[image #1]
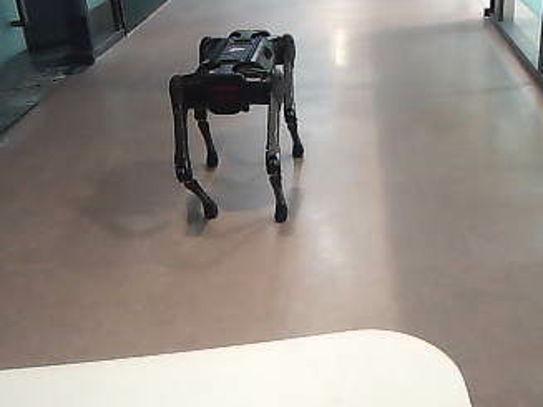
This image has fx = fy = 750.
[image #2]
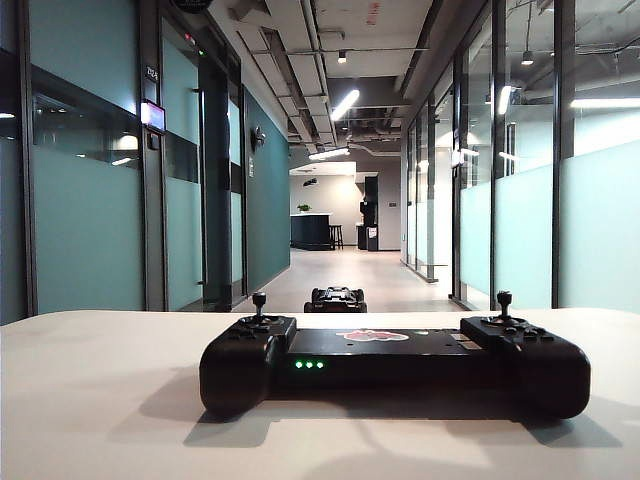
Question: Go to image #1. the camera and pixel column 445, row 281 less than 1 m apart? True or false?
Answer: false

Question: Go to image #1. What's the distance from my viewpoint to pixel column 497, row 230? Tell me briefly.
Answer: I'd say 2.12 m.

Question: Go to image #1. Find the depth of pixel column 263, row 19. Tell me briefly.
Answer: The camera is 4.91 m from pixel column 263, row 19.

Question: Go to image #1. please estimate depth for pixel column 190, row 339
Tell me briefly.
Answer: It's roughly 1.75 m from the lens.

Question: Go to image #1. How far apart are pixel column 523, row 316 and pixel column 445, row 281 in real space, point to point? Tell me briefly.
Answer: About 0.23 m apart.

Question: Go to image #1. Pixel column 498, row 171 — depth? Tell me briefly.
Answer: That's 2.50 m.

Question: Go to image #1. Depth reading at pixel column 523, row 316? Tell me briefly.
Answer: Looks like 1.73 m.

